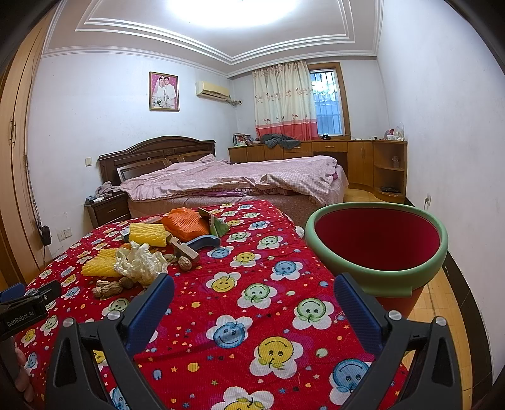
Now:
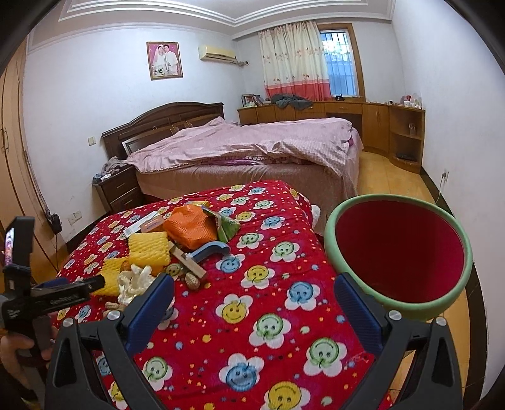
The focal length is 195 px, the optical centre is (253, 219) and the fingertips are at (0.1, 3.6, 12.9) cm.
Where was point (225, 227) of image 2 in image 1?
[217, 226]
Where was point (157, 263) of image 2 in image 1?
[154, 242]
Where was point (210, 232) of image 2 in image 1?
[203, 228]
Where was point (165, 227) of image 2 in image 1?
[163, 222]
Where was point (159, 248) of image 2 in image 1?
[158, 231]
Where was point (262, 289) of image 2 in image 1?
[249, 267]
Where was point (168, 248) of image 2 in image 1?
[166, 234]
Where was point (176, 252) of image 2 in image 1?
[172, 240]
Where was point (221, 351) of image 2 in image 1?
[209, 314]
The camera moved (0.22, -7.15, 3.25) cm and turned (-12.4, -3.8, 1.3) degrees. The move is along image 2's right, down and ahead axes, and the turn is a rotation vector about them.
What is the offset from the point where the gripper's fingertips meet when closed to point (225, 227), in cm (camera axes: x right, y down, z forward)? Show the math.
Same point in image 1: (217, 226)
Lens distortion: small
Corrected for the turn = (217, 226) rotated by (12.4, 3.8, -1.3) degrees = (230, 184)
Disparity in y = 184 - 227 = -43 px
Pixels from centre = 184 - 219 = -35 px
Depth = (focal length * move down - pixels from centre * move ahead) / disparity = (195 * (-7.15) - (-35) * 3.25) / (-43) = (-1394.25 - (-113.75)) / (-43) = -1280.5 / (-43) = 29.8 cm
Right of the camera = (x - centre x) * depth / focal length = (225 - 253) * 29.8 / 195 = -4.3 cm
Down from the camera = (y - centre y) * depth / focal length = (227 - 219) * 29.8 / 195 = 1.2 cm
Offset = (right, down, depth) - fingertips = (-4.3, 1.2, 29.8) - (0.1, 3.6, 12.9) = (-4.4, -2.4, 16.9) cm
Between the fingers? no
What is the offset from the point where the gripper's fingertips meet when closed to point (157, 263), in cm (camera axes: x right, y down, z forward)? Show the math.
Same point in image 1: (154, 242)
Lens distortion: large, but it mostly cancels out here
Corrected for the turn = (154, 242) rotated by (12.4, 3.8, -1.3) degrees = (170, 202)
Disparity in y = 202 - 263 = -61 px
Pixels from centre = 202 - 219 = -17 px
Depth = (focal length * move down - pixels from centre * move ahead) / disparity = (195 * (-7.15) - (-17) * 3.25) / (-61) = (-1394.25 - (-55.25)) / (-61) = -1339 / (-61) = 22.0 cm
Right of the camera ≈ -12.1 cm
Down from the camera ≈ 5.6 cm
Offset = (right, down, depth) - fingertips = (-12.1, 5.6, 22.0) - (0.1, 3.6, 12.9) = (-12.2, 2.0, 9.1) cm
Between the fingers? no
